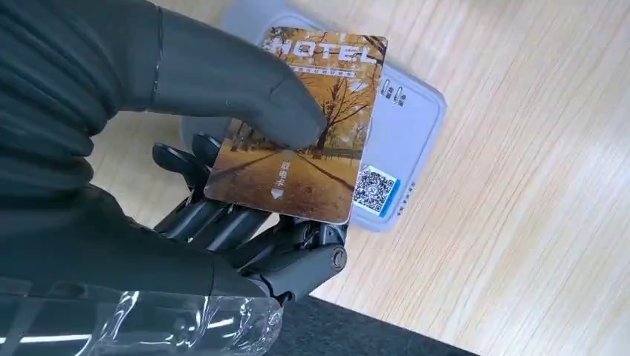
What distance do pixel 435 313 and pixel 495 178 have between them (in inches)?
4.15

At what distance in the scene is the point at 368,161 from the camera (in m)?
0.167

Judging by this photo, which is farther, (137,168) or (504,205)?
(504,205)

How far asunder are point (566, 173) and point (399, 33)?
166 mm

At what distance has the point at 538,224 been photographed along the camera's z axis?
0.786 feet

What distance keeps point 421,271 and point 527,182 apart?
0.101 metres

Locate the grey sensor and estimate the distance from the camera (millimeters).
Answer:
(406, 136), 170 millimeters

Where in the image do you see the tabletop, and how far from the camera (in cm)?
(534, 186), 23.2 cm

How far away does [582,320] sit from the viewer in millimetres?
270

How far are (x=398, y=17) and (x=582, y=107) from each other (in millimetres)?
155

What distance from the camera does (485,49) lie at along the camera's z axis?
0.204m

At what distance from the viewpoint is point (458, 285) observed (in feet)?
0.759

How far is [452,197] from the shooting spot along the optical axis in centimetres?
21.7

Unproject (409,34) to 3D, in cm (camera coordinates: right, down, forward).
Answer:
(5.6, -8.8, 19.2)

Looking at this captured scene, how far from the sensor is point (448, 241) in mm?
222

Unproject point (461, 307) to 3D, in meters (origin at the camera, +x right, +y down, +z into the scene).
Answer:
(0.108, 0.094, 0.236)

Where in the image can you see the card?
(316, 179)

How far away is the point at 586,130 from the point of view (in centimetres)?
23.3

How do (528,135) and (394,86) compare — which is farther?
(528,135)
